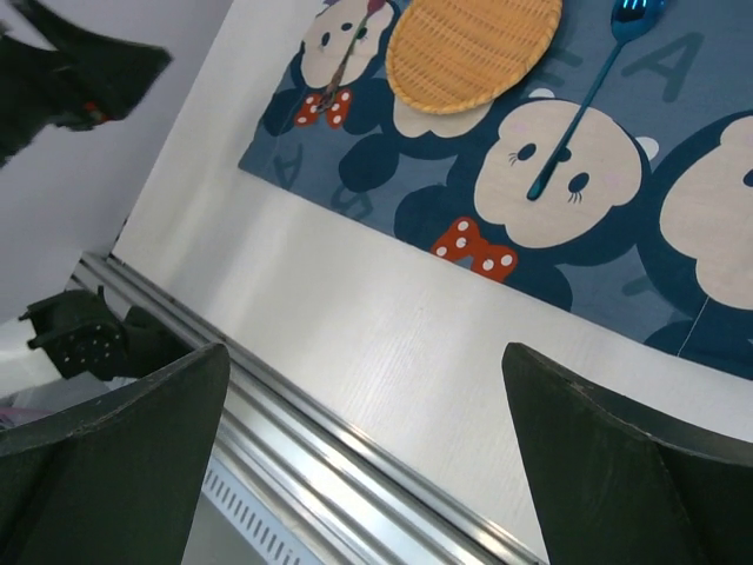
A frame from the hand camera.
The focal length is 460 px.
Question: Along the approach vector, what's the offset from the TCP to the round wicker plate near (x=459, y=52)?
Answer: around 40.3 cm

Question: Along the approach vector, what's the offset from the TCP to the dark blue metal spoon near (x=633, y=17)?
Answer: around 32.8 cm

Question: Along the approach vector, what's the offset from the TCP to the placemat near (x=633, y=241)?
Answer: around 16.7 cm

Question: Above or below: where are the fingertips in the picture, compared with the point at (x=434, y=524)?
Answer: above

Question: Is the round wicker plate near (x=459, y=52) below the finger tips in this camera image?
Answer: no

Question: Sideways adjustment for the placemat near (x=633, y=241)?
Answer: right by 19.9 cm

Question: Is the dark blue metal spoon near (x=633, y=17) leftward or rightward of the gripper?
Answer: right

